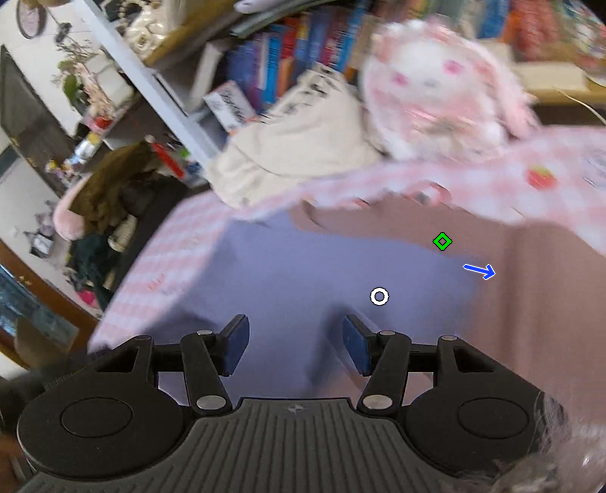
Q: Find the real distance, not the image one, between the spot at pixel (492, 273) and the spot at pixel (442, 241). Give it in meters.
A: The vector from the spot at pixel (492, 273) to the spot at pixel (442, 241) has a length of 0.057 m.
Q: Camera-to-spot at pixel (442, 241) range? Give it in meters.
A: The z-distance from the camera to the spot at pixel (442, 241) is 0.227 m.
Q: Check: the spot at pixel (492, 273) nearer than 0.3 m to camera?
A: yes
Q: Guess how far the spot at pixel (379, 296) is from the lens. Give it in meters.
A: The spot at pixel (379, 296) appears at a camera distance of 0.227 m.
